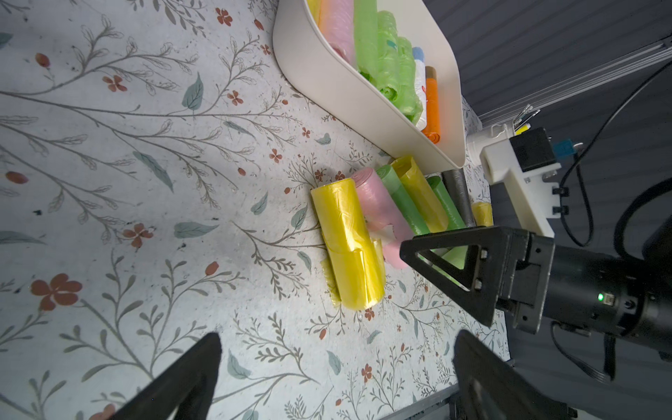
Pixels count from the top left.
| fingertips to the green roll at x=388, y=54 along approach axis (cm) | 34 |
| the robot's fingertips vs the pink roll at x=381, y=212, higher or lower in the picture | lower |
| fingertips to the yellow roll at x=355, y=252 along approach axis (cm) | 14 |
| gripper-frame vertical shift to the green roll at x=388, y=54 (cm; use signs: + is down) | -12 |
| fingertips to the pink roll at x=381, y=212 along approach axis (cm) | 19 |
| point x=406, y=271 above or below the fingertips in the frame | above |
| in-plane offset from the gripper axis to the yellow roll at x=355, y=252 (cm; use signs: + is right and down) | +2, +6 |
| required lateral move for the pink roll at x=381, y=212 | right |
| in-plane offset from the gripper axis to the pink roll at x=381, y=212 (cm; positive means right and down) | +6, +4 |
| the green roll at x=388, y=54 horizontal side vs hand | right |
